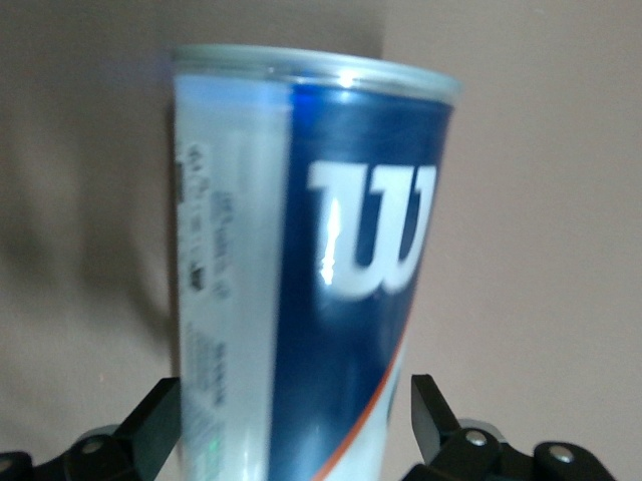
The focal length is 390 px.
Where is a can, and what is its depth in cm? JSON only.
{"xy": [308, 150], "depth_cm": 9.5}
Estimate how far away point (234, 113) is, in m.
0.094
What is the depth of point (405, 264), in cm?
13.0
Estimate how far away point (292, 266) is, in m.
0.104
